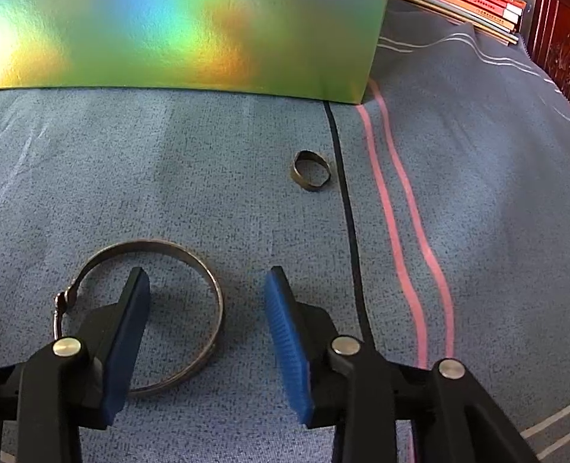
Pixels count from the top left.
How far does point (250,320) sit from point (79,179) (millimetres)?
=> It comes to 102 mm.
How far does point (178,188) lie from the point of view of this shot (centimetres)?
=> It's about 15.6 cm away.
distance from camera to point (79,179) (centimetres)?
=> Approximately 15.0 cm.
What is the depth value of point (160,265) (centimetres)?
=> About 13.3 cm.
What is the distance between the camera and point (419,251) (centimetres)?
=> Roughly 15.6 cm.
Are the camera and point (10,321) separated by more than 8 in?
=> No
